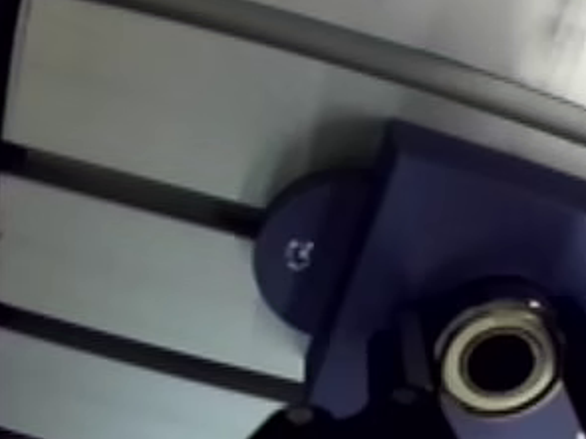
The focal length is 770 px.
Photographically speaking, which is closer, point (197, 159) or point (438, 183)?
point (438, 183)

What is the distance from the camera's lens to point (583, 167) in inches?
7.25

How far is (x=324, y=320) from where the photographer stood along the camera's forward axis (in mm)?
189

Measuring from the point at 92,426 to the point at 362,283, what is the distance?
10.9 centimetres

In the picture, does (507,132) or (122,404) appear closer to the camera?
(507,132)

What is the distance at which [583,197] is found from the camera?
0.565 ft

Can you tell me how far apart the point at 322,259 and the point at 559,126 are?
0.225 feet

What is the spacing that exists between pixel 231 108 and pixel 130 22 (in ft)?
0.10

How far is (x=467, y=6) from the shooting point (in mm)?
167

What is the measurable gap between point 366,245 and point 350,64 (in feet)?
0.14

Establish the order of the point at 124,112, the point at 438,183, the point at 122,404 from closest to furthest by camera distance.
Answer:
1. the point at 438,183
2. the point at 124,112
3. the point at 122,404

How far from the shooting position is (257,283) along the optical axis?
19.1 cm

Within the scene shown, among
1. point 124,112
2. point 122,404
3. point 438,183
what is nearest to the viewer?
point 438,183

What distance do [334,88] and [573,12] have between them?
59 mm

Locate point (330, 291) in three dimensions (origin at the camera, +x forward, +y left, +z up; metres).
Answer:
(0.189, -0.009, -0.018)

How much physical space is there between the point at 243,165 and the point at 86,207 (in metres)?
0.04

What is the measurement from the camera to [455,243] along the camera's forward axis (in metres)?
0.17

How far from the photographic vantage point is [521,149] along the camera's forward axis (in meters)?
0.18

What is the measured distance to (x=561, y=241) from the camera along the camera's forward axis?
166mm

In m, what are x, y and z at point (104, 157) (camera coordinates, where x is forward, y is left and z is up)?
(0.188, 0.047, 0.016)

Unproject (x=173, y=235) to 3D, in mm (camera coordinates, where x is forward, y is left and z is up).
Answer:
(198, 31, -4)

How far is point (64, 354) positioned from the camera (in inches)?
8.52
